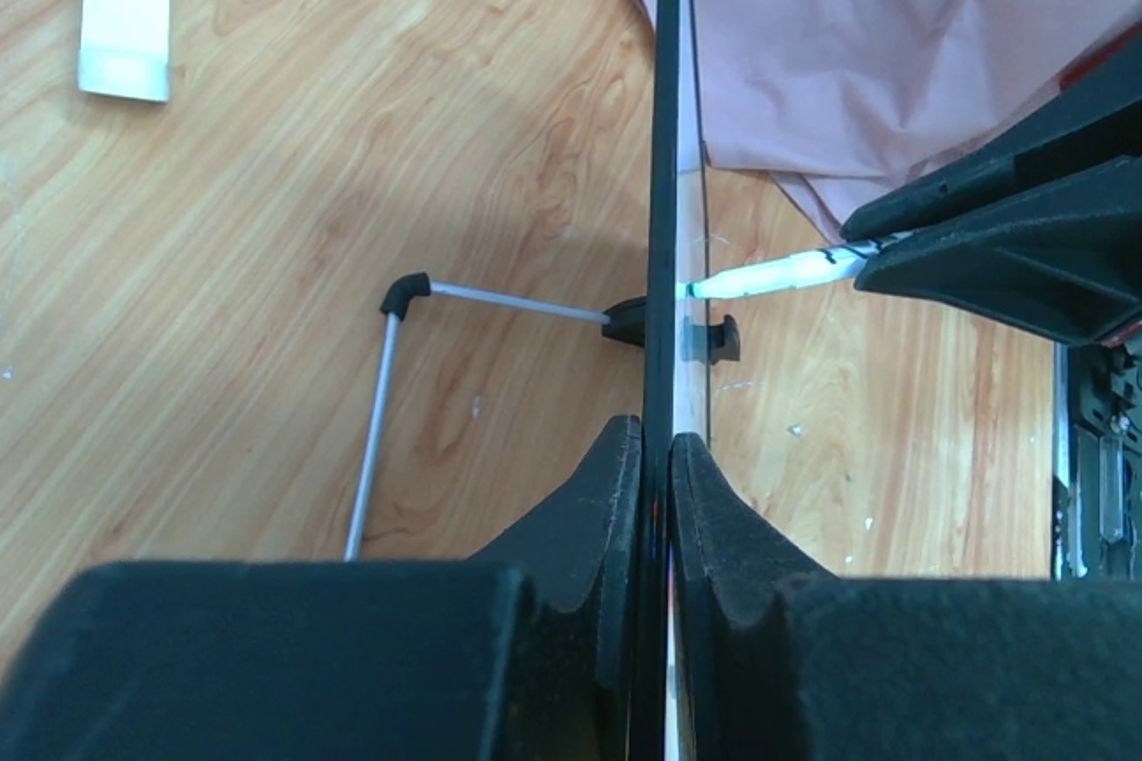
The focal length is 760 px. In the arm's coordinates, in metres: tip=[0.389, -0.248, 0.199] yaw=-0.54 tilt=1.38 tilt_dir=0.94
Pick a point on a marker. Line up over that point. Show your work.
Marker: pixel (834, 263)
Spot straight below the gripper: (464, 590)
Offset right in the image ≈ 0.059 m
Offset up in the image ≈ 0.068 m
Image right, in the arm's axes = (cos(yaw), sin(yaw)) = (cos(-0.54), sin(-0.54)) = (0.858, -0.514)
Image up, in the arm's axes = (-sin(yaw), cos(yaw)) = (0.514, 0.858)
Move = offset right × image right + offset up × image up = 0.059 × (0.858, -0.514) + 0.068 × (0.514, 0.858) = (0.086, 0.028) m
New position = tip + move = (0.389, -0.248) + (0.086, 0.028) = (0.475, -0.220) m
Length of the move = √(0.086² + 0.028²) = 0.090 m
Lined up before moving (within 0.02 m)? 0.090 ≥ 0.02, so no
